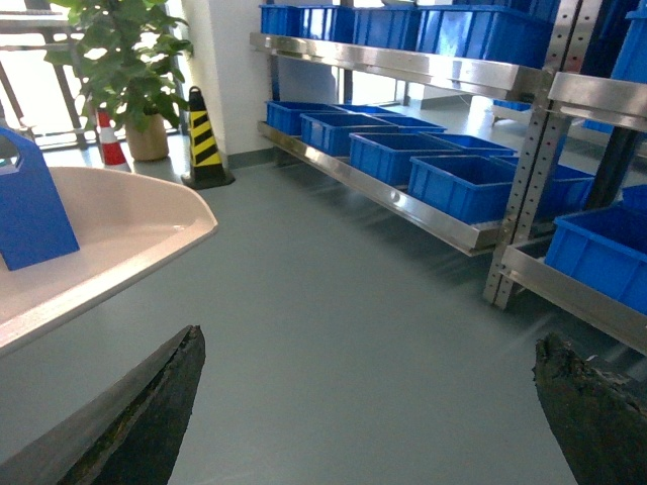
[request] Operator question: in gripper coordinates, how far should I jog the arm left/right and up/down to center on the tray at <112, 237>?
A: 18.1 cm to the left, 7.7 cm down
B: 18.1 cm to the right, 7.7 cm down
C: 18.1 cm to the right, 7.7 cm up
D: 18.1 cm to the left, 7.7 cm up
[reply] A
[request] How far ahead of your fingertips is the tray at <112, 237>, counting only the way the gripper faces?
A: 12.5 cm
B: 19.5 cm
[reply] B
